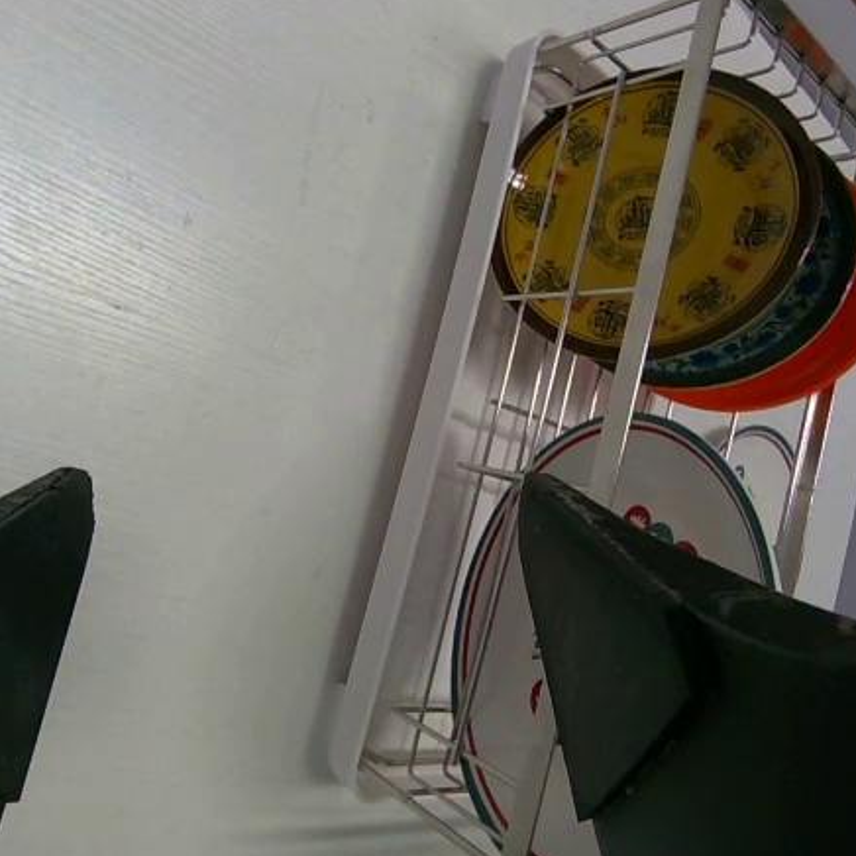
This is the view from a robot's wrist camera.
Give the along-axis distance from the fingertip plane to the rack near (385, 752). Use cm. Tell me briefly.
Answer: About 3.7 centimeters, forward only.
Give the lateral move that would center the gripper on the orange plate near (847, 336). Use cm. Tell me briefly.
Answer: That's 26.3 centimeters right.
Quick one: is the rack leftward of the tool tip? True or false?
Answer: false
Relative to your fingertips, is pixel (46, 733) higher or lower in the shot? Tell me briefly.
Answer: Pixel (46, 733) is lower in the shot.
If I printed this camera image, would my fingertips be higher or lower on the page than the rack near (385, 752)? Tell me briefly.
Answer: The fingertips are higher in the camera image.
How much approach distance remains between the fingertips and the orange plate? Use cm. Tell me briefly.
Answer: Estimated 18.7 centimeters.
